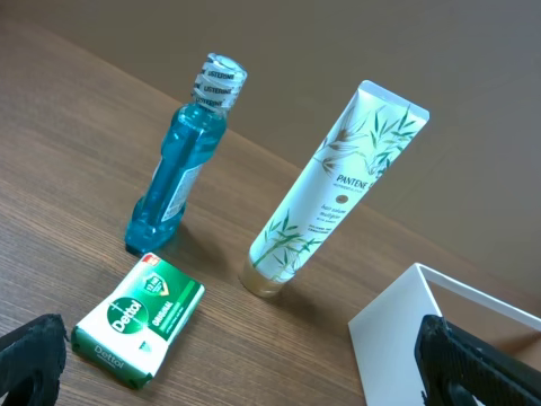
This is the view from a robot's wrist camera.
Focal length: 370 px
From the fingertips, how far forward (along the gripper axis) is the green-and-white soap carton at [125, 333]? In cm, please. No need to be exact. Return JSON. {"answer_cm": 10}
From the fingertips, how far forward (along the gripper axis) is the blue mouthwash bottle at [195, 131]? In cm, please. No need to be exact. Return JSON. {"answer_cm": 18}
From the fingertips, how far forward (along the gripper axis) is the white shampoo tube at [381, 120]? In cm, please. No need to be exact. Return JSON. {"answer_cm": 19}
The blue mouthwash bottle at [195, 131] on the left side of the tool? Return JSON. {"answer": true}
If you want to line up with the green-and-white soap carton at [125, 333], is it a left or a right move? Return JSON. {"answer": "left"}
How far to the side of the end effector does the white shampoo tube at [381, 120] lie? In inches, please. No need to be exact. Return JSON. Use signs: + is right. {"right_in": 4}
